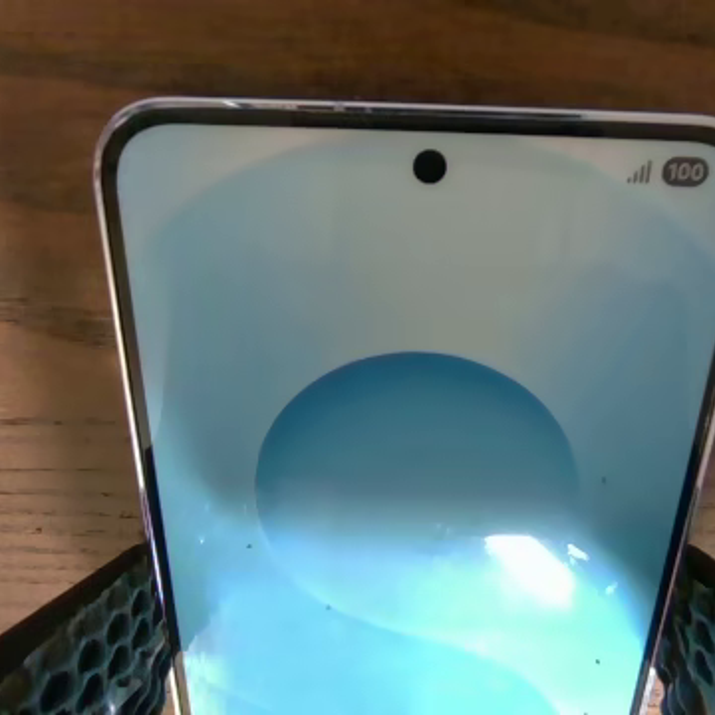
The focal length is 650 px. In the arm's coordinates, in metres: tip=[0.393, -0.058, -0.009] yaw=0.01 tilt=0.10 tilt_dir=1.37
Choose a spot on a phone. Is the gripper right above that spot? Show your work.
Phone: pixel (422, 358)
Going straight down, the gripper lands at: (399, 586)
Gap right in the image ≈ 0.001 m
Gap up in the image ≈ 0.039 m
Image right, in the arm's axes = (cos(yaw), sin(yaw)) = (cos(0.01), sin(0.01)) = (1.000, 0.010)
Image up, in the arm's axes = (-sin(yaw), cos(yaw)) = (-0.010, 1.000)
Move = gap right · image right + gap up · image up = 0.001 · (1.000, 0.010) + 0.039 · (-0.010, 1.000) = (0.001, 0.039) m
New position = tip + move = (0.393, -0.058) + (0.001, 0.039) = (0.394, -0.019) m
Length of the move = √(0.001² + 0.039²) = 0.039 m
Lined up (within 0.02 m)? 0.039 ≥ 0.02, so no
